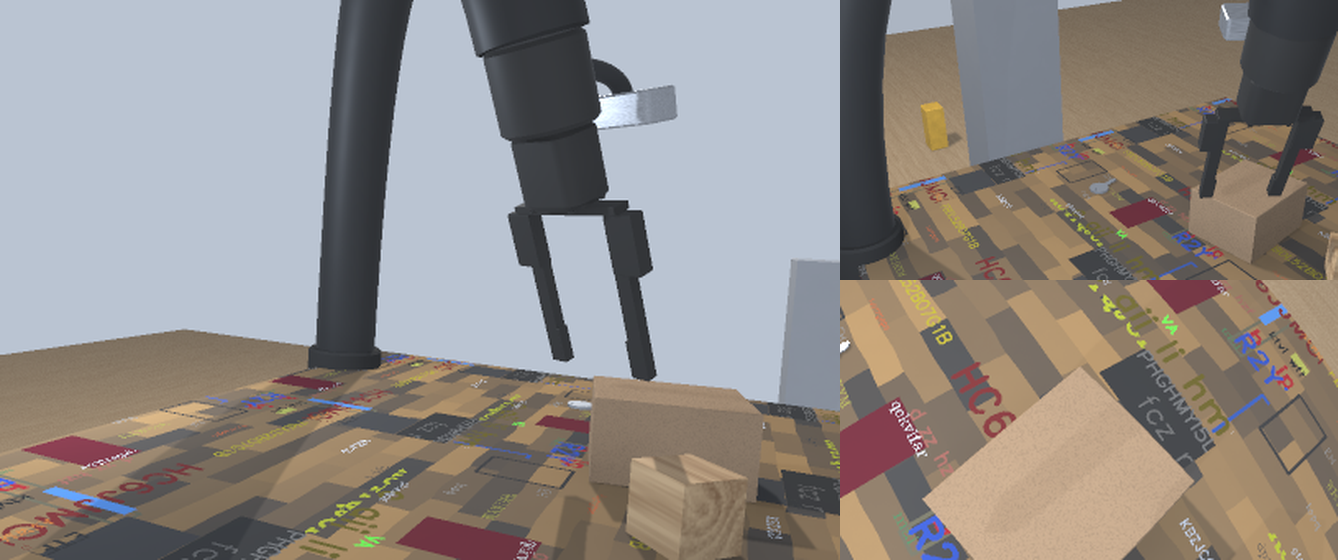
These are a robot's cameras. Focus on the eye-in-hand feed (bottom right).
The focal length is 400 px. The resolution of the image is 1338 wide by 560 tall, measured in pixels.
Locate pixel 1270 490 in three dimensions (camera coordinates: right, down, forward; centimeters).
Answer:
(13.8, 4.9, 28.0)

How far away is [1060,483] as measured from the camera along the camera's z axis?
19.1 centimetres

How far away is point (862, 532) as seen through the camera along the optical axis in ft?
0.71

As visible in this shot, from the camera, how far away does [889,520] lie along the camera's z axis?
22.2cm

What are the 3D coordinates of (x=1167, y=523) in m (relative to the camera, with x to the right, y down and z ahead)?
(0.053, 0.067, 0.256)

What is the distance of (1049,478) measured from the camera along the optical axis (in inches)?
7.53

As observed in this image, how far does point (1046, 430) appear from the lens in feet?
0.66

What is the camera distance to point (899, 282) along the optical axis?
11.40 inches

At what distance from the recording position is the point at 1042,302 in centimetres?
30.2

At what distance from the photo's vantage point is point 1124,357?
0.30m

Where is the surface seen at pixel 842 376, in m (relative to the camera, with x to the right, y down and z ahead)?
(-0.176, -0.036, 0.252)

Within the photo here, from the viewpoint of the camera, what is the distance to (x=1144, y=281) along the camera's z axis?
0.33 meters
